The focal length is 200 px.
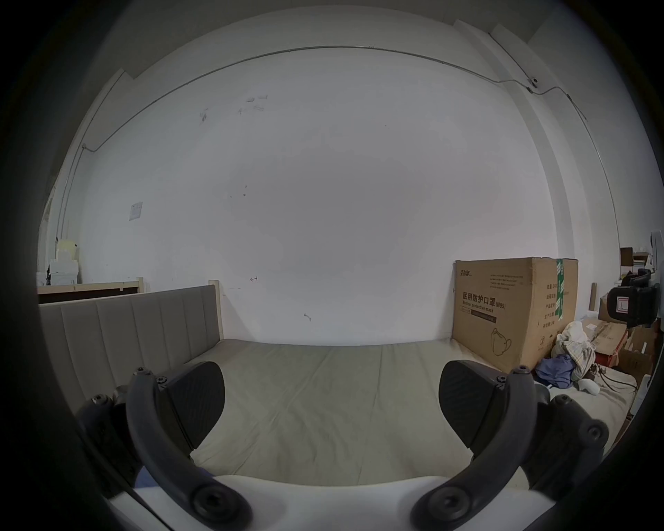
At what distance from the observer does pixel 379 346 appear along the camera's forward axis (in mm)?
1042

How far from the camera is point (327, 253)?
1.126m

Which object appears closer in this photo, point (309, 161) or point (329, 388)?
point (329, 388)

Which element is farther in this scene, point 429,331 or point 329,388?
point 429,331

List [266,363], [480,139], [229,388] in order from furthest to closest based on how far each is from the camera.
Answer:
1. [480,139]
2. [266,363]
3. [229,388]

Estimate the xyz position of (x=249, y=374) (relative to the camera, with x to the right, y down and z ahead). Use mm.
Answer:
(-351, 462, 704)

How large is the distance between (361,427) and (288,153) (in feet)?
4.747

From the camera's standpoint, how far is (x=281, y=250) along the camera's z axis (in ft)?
3.728

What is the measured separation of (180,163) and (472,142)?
2386mm

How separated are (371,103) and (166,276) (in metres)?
2.037

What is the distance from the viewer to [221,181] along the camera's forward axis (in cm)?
115.5

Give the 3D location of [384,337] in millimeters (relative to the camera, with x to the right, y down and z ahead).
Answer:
(315, 433, 1108)

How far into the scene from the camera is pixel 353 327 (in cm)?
111.4

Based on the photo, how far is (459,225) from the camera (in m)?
1.093

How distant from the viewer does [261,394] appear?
22.82 inches

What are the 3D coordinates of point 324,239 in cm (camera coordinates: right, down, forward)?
(-4.4, -15.4, 112.8)

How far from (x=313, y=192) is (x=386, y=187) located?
1.476 feet

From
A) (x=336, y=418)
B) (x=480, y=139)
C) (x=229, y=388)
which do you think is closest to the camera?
(x=336, y=418)

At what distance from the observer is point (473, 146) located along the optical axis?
3.541 ft

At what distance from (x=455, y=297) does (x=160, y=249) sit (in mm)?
2169

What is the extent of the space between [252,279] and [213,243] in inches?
15.17

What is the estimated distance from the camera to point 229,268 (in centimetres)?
114.5

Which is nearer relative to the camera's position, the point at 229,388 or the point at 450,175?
the point at 229,388
